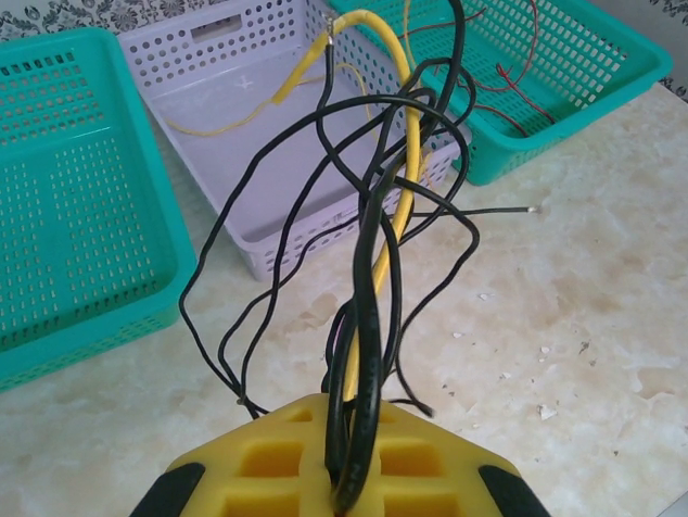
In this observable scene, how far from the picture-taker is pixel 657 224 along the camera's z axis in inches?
18.83

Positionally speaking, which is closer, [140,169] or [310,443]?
[310,443]

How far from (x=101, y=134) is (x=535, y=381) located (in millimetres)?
540

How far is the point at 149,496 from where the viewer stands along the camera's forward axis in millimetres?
56

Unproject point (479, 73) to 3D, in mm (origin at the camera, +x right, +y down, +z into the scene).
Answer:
(187, -256, 592)

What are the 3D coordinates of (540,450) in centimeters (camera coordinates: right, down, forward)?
(16.3, 15.9, 35.1)

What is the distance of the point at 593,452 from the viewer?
1.154 ft

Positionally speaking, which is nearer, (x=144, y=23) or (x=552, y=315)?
(x=552, y=315)

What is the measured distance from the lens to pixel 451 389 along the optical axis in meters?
0.374

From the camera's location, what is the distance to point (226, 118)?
527mm

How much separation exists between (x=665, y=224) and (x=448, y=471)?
0.545 m

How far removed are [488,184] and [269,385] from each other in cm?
33.0

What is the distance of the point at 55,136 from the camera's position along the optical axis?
0.486 meters

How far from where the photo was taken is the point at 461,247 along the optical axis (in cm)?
45.0

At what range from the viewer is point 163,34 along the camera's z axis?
0.494 metres

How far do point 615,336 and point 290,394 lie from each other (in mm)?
311

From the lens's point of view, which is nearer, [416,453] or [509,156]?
[416,453]
